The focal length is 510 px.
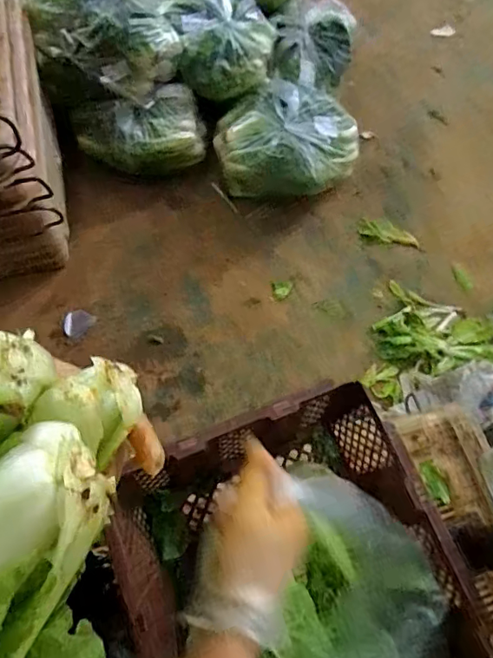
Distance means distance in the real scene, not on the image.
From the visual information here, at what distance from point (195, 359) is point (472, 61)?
1.360 m

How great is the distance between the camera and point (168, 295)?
1.384 meters

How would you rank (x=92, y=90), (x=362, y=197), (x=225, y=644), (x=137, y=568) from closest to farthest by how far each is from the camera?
1. (x=225, y=644)
2. (x=137, y=568)
3. (x=92, y=90)
4. (x=362, y=197)

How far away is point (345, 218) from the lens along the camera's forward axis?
1442 mm

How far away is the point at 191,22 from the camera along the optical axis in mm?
1328

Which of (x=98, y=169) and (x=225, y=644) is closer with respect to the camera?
(x=225, y=644)

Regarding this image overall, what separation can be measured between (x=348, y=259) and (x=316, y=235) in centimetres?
11.3

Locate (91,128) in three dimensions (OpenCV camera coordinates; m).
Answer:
(-0.416, -0.538, 1.339)

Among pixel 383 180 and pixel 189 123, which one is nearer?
pixel 189 123

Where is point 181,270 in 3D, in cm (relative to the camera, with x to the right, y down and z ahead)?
(-17.9, -16.3, 139.2)

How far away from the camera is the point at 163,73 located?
1.323 meters

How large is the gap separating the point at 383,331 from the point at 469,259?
14.38 inches

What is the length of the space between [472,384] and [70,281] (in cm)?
103.7

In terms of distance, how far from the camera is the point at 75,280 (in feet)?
4.571

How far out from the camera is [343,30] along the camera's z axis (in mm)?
1433

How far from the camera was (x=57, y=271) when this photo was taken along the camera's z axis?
1406mm

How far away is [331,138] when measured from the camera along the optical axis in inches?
52.79

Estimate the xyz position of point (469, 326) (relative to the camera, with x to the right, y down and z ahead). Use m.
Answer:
(0.591, -0.008, 1.365)

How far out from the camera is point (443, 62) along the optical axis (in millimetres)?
1699

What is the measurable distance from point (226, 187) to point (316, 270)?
13.43 inches

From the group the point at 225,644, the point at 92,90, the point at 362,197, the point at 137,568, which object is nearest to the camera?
the point at 225,644

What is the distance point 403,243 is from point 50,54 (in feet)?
3.423
